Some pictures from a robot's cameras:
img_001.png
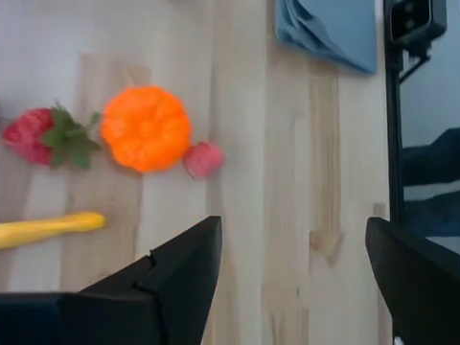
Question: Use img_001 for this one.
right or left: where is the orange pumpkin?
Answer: left

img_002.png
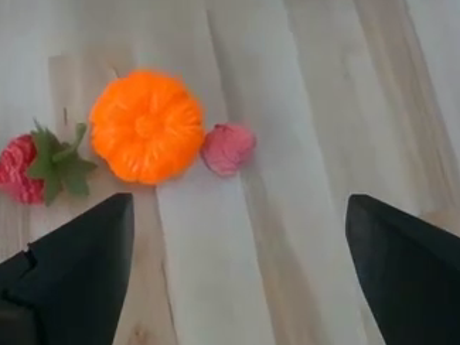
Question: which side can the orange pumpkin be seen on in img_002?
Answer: left

